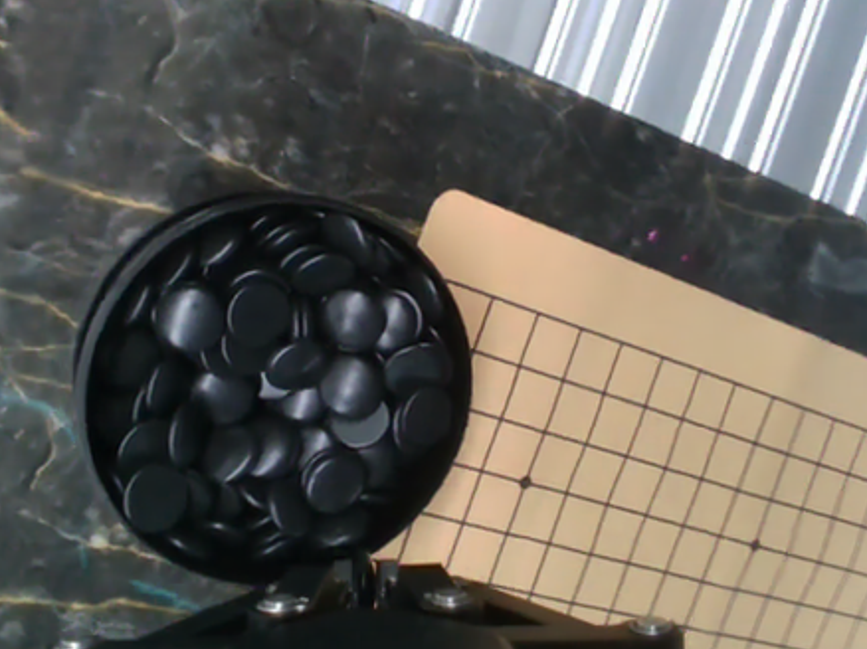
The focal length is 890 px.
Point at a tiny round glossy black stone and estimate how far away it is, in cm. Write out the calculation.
Position in the image: (351, 386)
Opposite edges: (319, 386), (383, 386)
Size in pixels = 383 - 319 = 64 px
Actual size ≈ 2.2 cm
Depth = focal length × actual size / size in pixels = 890 × 2.2 / 64 = 30.6 cm
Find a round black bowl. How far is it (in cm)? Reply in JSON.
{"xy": [238, 210], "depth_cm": 27.4}
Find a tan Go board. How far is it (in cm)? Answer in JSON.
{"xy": [717, 477], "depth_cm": 42.3}
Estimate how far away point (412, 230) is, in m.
0.349
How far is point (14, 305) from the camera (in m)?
0.302
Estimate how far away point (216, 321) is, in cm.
28.4
